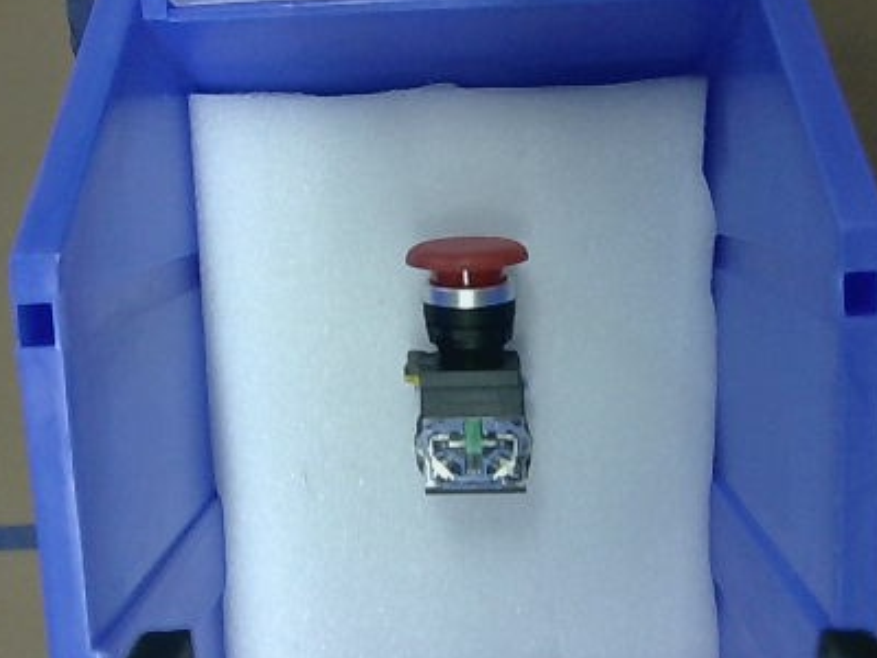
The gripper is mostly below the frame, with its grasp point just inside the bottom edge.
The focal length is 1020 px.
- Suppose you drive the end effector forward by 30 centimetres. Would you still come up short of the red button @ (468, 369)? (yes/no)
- No.
